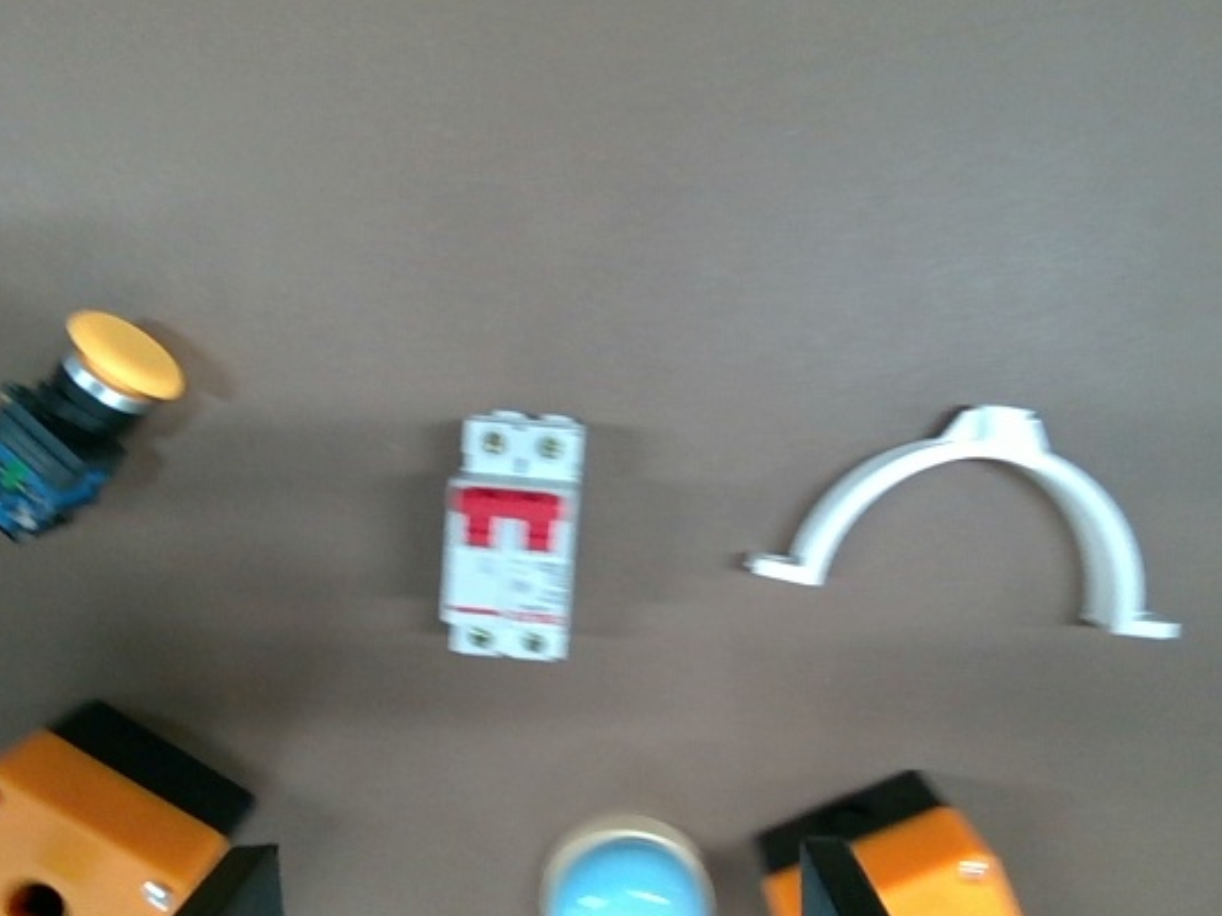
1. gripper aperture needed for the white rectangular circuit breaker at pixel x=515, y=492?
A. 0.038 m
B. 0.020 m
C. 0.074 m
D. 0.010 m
A. 0.038 m
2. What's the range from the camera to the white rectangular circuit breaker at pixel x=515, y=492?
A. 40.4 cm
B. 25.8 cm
B. 25.8 cm
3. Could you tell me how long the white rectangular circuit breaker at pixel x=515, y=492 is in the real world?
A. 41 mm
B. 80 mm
B. 80 mm
